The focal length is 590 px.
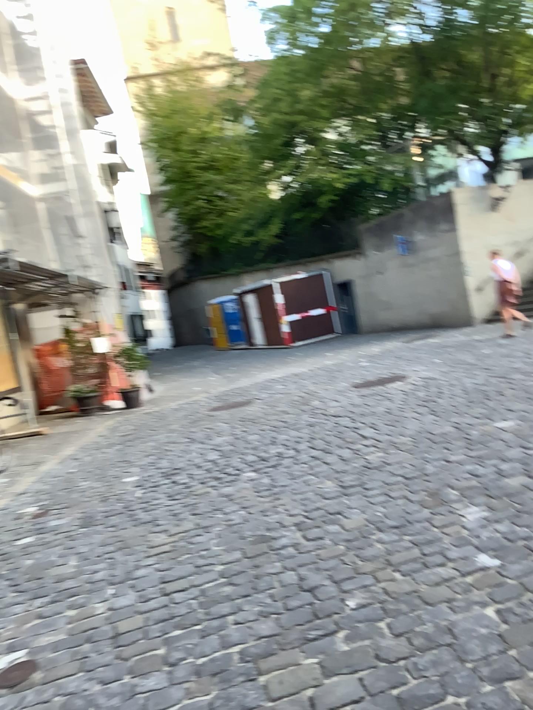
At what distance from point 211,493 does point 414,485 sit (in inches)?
59.5

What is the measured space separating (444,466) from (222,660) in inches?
82.7

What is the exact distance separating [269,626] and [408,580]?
2.04 feet

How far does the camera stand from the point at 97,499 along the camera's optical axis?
15.9 feet

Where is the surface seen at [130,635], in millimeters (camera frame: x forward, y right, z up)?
(2607, -596, -1274)

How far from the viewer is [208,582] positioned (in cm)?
294

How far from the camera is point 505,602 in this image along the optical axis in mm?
2211

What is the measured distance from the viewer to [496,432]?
424 cm

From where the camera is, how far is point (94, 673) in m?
2.39

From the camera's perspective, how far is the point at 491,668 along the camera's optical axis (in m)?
1.88

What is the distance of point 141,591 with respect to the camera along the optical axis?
3010 mm

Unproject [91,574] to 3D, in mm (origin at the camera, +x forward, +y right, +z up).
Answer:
(3357, -989, -1293)

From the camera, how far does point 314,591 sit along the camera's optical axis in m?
2.61

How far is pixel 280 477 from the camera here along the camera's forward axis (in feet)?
14.4

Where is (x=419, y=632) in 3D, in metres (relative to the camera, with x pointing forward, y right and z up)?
(2.15, 0.56, -1.04)
